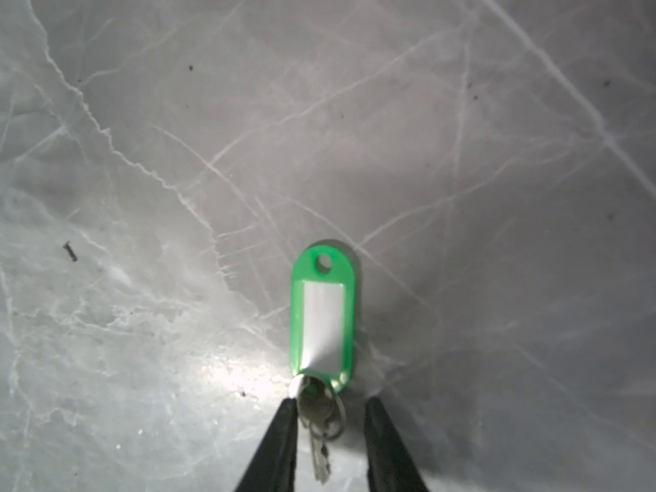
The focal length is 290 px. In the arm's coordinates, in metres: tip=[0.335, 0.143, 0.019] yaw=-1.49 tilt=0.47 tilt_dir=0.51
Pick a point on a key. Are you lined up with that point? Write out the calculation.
Key: at (318, 458)
Where the gripper would land: (325, 410)
Error right in the picture: about -0.004 m
Error up in the picture: about -0.019 m
Picture right, in the arm's axes = (cos(yaw), sin(yaw)) = (cos(-1.49), sin(-1.49)) = (0.081, -0.997)
Picture up, in the arm's axes = (-sin(yaw), cos(yaw)) = (0.997, 0.081)
Move = error right * picture right + error up * picture up = -0.004 * (0.081, -0.997) + (-0.019) * (0.997, 0.081) = (-0.019, 0.002) m
Goal = tip + move = (0.335, 0.143) + (-0.019, 0.002) = (0.316, 0.145) m
Length of the move = sqrt((-0.019)^2 + 0.002^2) = 0.019 m
Lined up (within 0.02 m)? 0.019 < 0.02, so yes
